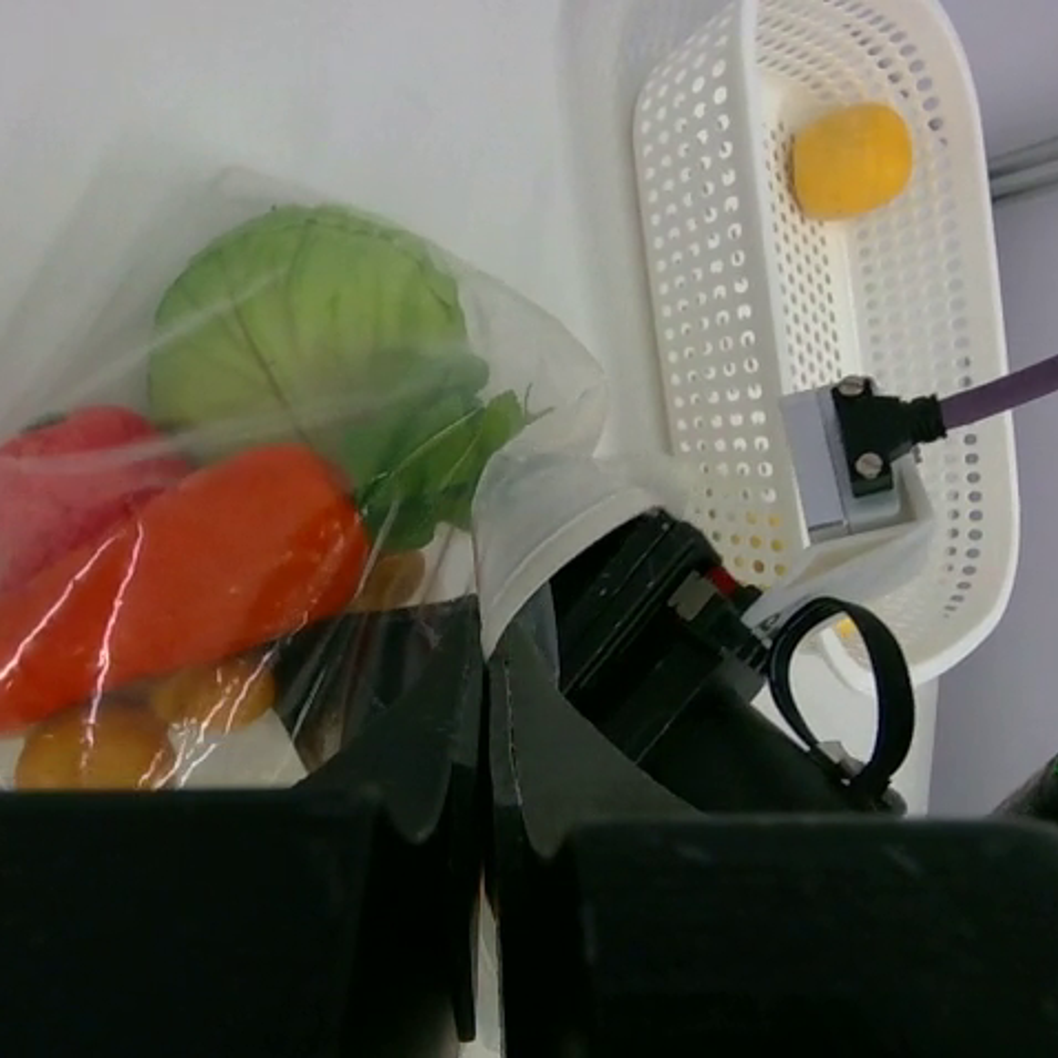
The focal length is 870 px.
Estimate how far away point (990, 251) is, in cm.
49.6
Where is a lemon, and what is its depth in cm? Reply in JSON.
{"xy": [855, 153], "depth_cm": 47.6}
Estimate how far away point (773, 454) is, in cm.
37.0
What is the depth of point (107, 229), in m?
0.272
